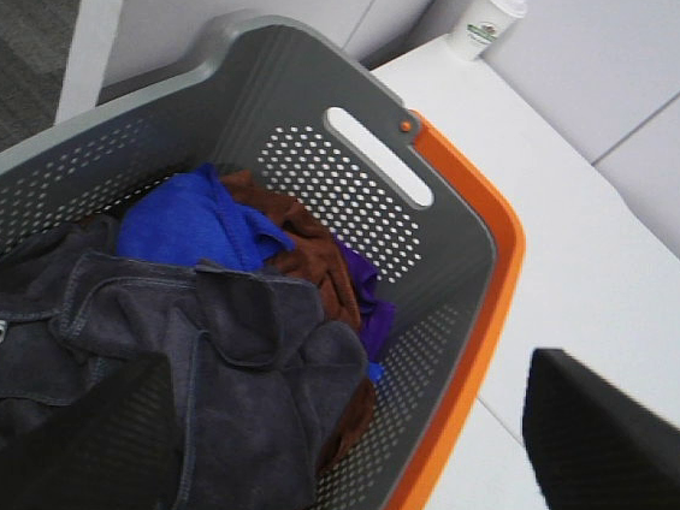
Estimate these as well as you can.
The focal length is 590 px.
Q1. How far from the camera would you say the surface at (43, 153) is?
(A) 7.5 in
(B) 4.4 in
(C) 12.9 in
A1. C

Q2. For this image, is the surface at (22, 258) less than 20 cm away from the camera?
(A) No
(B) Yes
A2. A

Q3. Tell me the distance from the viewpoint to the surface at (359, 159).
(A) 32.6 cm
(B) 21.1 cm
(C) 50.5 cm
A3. C

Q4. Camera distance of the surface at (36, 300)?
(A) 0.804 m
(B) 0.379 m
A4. B

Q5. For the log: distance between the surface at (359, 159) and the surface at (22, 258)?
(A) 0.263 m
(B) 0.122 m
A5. A

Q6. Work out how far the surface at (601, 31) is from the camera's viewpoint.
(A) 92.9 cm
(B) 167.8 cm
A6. A

